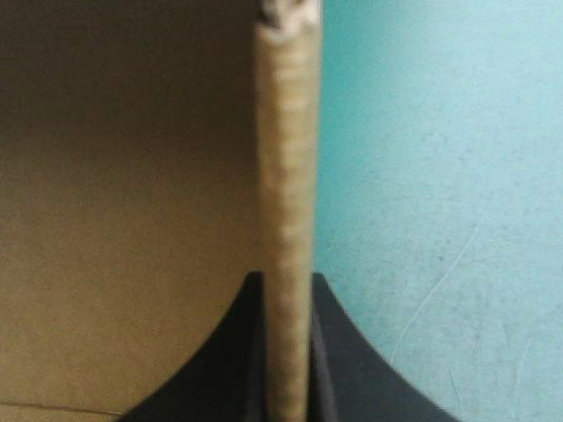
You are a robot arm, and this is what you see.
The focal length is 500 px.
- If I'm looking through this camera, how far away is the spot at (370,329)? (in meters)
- around 0.222 m
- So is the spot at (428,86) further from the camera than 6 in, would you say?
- yes
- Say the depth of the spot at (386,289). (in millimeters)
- around 229 mm
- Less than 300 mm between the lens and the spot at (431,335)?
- yes
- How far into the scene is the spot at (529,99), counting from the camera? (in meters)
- around 0.263 m
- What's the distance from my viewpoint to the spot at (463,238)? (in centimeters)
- around 23.5 cm
